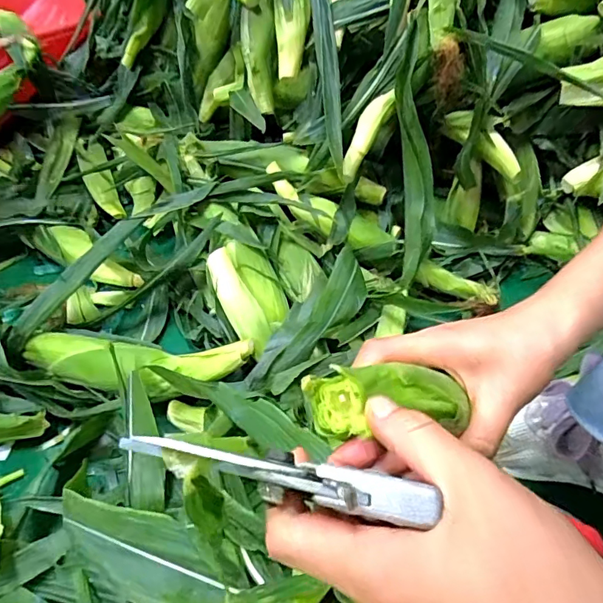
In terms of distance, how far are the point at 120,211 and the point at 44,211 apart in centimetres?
11.3

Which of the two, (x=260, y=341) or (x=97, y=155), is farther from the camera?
(x=97, y=155)

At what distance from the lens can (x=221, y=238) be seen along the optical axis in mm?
575

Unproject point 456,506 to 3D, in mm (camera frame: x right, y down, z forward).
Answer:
(53, 70, 171)

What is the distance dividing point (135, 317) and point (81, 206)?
0.245 m

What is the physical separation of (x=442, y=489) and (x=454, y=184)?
54.5cm

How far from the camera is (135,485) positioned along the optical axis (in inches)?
17.34

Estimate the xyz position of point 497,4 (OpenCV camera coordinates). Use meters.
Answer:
(0.235, -0.359, 0.566)

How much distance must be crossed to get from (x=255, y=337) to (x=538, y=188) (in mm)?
407

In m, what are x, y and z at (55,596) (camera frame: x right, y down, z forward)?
(-0.207, 0.245, 0.398)

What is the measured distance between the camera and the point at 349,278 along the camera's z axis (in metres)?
0.566

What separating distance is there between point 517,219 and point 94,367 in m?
0.545

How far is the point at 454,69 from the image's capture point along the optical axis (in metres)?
0.480

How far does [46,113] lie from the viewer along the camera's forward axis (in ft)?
2.540

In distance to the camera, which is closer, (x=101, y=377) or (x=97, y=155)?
(x=101, y=377)

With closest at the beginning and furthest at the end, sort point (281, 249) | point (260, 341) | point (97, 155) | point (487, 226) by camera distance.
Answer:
point (260, 341) < point (281, 249) < point (487, 226) < point (97, 155)

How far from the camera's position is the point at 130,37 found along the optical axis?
0.742 m

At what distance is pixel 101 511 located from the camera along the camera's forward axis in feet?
1.212

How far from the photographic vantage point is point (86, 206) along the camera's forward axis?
76.1 centimetres

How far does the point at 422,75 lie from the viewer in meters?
0.545

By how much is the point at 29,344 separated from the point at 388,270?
0.454 m

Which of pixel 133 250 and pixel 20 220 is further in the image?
pixel 20 220

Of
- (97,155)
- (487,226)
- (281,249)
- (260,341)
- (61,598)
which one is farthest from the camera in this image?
(97,155)
